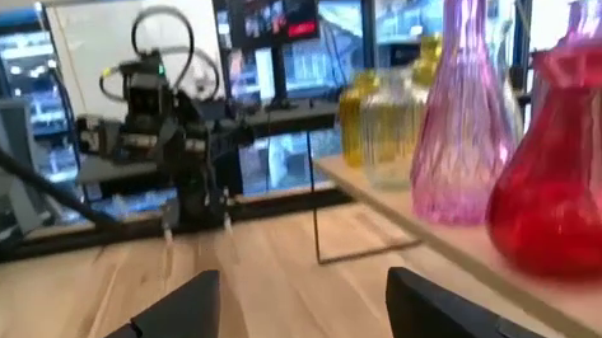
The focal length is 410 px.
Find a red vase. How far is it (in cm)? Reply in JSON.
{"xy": [577, 212], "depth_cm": 17.5}
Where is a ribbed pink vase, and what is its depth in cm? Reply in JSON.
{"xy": [466, 146], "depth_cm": 25.1}
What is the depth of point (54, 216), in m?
2.06
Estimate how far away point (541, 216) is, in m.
0.18
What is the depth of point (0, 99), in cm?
174.8
